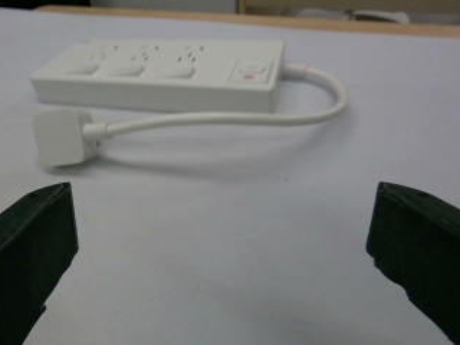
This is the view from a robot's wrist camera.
gripper opening for the plug seen at (65, 147) (m) ... 0.03
Distance (the power strip seen at (166, 75), the plug seen at (65, 147)) (m) ... 0.09
